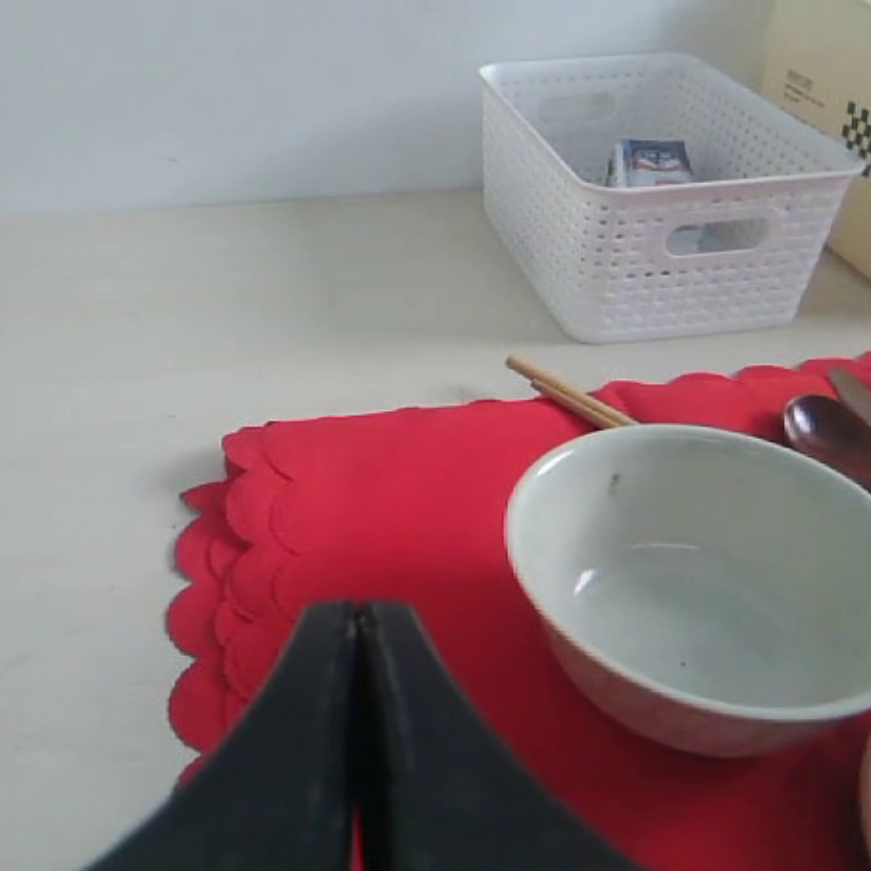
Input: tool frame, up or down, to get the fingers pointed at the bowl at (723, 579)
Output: Down.
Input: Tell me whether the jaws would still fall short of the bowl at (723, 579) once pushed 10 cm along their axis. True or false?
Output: True.
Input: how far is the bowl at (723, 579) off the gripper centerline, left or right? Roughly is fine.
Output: Right by 13 cm.
